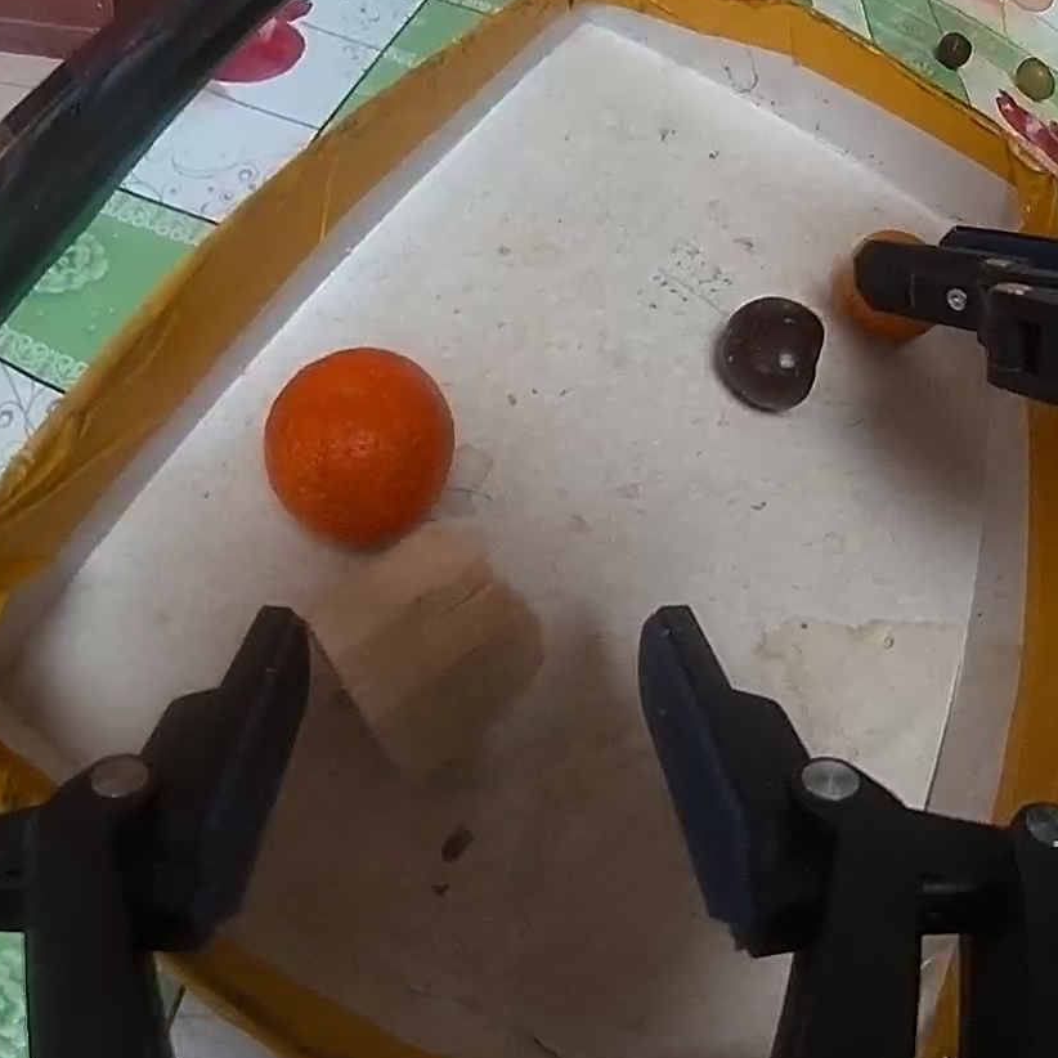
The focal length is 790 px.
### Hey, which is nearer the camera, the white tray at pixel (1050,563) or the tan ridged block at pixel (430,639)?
the tan ridged block

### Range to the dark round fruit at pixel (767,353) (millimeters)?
174 millimeters

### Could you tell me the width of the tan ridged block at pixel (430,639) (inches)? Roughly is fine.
1 inch

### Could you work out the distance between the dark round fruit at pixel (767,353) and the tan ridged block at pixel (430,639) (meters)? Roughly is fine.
0.11 meters

